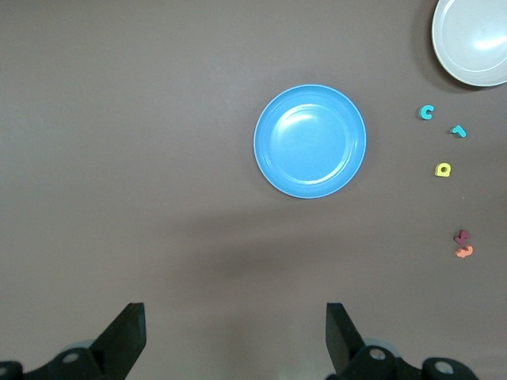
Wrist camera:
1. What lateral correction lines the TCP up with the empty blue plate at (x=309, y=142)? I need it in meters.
Right by 0.105 m
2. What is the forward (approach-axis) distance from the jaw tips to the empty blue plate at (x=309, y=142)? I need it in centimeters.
39.6 cm
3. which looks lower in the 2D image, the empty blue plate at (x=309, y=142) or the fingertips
The fingertips
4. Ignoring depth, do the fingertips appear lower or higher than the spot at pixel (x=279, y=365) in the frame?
Higher
